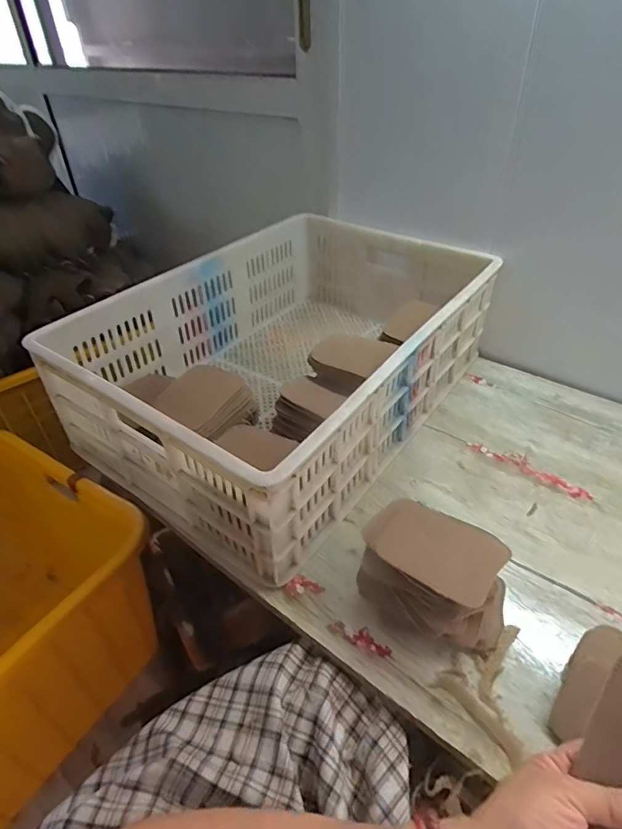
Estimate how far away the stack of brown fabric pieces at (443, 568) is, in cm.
50.0
